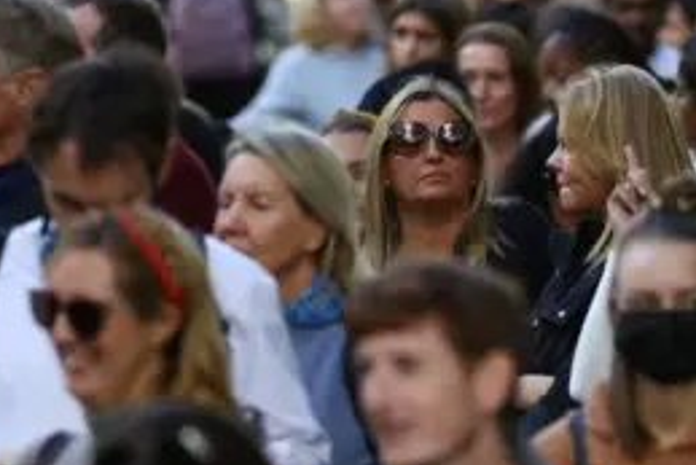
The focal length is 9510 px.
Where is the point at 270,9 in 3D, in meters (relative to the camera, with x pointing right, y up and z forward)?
(-0.43, 1.22, 52.11)

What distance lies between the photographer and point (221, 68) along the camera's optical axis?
1589 inches

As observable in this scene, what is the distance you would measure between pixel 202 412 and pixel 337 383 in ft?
23.2

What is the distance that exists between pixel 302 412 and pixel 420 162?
4.68 metres

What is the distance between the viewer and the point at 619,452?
1407 cm

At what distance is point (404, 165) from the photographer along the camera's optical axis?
20.2 meters

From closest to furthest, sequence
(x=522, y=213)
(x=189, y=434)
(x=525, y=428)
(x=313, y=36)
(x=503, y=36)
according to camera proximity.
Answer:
(x=189, y=434) → (x=525, y=428) → (x=522, y=213) → (x=503, y=36) → (x=313, y=36)

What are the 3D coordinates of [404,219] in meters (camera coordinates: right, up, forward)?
(0.12, 0.03, 20.27)

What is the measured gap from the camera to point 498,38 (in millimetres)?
25517

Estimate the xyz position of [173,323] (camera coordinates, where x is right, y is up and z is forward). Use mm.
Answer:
(-247, -129, 13448)

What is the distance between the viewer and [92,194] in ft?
50.6

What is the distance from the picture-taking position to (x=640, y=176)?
758 inches

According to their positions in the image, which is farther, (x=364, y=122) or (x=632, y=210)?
(x=364, y=122)

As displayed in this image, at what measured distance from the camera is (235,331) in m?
15.4

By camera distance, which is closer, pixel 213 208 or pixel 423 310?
pixel 423 310

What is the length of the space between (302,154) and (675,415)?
4.15 m

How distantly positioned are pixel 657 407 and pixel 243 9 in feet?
87.5

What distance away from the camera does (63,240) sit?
538 inches

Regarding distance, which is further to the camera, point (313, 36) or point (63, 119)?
point (313, 36)

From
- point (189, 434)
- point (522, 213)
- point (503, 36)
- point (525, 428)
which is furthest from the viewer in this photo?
point (503, 36)

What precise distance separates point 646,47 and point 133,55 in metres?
16.3

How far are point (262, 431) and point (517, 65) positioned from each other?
10561 mm

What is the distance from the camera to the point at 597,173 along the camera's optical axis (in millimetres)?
19591
